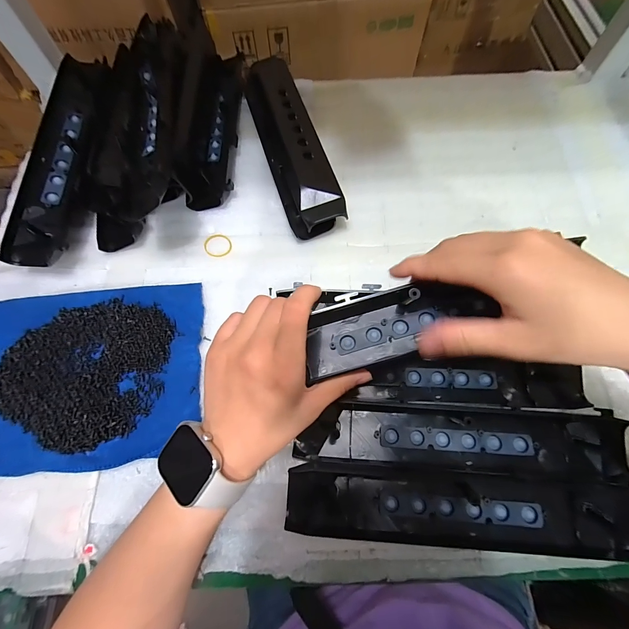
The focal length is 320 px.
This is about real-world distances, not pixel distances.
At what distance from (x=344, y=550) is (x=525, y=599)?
342 mm

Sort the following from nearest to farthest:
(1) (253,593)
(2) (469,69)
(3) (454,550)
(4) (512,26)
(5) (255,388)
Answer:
(5) (255,388) → (3) (454,550) → (1) (253,593) → (4) (512,26) → (2) (469,69)

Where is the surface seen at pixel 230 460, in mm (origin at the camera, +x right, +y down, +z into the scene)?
(-56, 97, 214)

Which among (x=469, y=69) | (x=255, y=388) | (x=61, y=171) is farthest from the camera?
(x=469, y=69)

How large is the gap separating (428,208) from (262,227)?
0.192 m

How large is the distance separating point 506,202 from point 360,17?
726mm

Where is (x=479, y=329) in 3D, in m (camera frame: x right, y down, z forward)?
(0.100, 0.009, 0.194)

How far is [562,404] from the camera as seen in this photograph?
0.931 ft

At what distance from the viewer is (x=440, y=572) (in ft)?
0.820

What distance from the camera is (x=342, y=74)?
87.0 centimetres

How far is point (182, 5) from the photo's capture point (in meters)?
0.962

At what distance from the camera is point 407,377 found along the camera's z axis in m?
0.298

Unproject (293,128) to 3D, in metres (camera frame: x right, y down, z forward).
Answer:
(-0.025, -0.217, 0.375)

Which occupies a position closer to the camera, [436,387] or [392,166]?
[436,387]

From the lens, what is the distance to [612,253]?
1.152 feet

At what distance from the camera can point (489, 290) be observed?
0.187 meters

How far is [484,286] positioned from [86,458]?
0.338 metres

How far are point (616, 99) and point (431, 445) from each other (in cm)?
51.6

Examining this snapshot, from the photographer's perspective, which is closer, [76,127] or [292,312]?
[292,312]

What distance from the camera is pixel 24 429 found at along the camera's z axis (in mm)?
282

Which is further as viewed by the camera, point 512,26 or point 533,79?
point 512,26

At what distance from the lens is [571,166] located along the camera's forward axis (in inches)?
15.36

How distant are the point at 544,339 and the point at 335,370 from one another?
0.443 feet
